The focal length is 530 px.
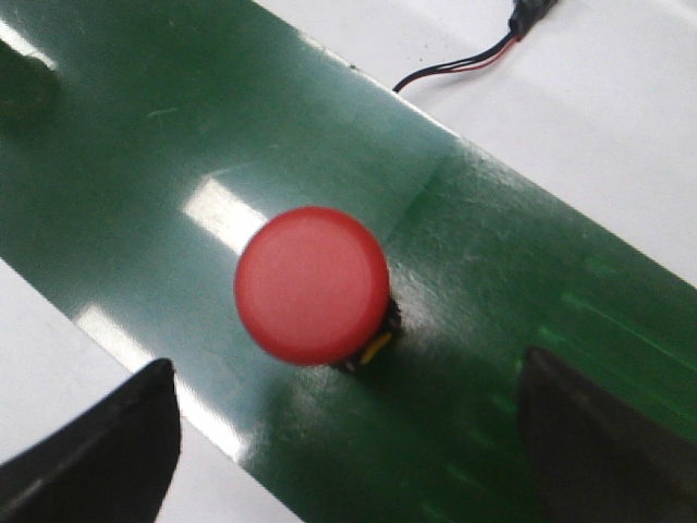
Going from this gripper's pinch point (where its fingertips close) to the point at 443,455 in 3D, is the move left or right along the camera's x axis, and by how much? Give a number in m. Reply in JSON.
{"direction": "right", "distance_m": 0.030}

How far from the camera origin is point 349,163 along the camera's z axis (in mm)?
202

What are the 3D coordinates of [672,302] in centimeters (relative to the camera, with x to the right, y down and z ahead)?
(10.8, 1.8, 18.2)

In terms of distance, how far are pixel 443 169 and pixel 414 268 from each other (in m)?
0.039

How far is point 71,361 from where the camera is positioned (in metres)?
0.263

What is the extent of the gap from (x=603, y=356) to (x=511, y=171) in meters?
0.071

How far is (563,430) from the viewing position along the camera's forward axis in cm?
9.5

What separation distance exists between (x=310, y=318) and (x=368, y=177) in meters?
0.098

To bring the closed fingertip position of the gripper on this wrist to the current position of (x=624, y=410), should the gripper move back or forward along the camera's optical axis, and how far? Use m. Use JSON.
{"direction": "back", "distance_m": 0.029}

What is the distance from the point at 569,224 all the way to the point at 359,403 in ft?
0.318

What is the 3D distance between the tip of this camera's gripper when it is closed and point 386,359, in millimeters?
71

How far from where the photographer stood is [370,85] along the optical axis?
20.5cm

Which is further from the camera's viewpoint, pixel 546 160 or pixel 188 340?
pixel 546 160

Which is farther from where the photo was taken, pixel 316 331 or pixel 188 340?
pixel 188 340

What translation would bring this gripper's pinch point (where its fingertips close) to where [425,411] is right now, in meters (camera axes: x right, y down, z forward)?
(0.024, 0.023, 0.065)

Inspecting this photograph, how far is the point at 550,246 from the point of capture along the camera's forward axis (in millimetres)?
189

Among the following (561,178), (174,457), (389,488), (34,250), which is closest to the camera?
(174,457)

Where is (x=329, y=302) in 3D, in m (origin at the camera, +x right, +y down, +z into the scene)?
(-0.005, 0.011, 0.114)

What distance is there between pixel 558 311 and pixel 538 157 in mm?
105

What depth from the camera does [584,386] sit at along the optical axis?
3.77 inches

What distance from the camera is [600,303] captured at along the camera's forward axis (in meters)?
0.184

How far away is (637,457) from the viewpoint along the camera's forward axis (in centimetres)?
7.4

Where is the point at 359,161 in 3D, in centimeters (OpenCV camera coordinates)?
(0.3, -3.3, 20.1)

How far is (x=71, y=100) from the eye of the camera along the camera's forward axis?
0.218m

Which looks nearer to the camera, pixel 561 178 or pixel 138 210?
pixel 138 210

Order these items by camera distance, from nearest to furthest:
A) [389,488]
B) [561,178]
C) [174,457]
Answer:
[174,457] < [389,488] < [561,178]

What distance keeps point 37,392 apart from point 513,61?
0.288 metres
